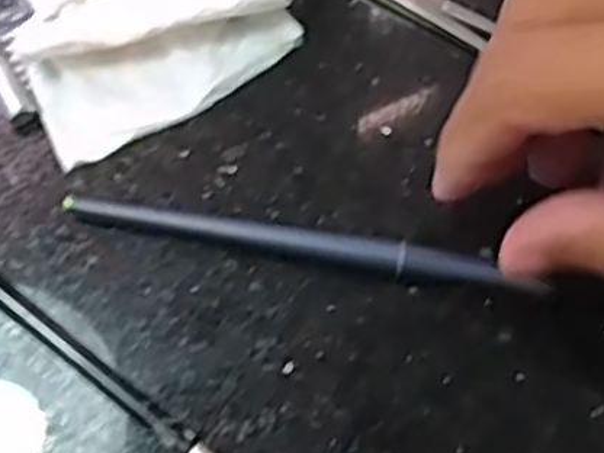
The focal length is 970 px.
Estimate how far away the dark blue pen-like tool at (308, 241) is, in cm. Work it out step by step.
Edge pixels: (63, 200), (549, 288)
Actual size across the line of sight ≈ 12.3 cm
Apparent size = √((549 − 63)² + (288 − 200)²) = 494 px
Depth = focal length × actual size / apparent size = 970 × 12.3 / 494 = 24.2 cm
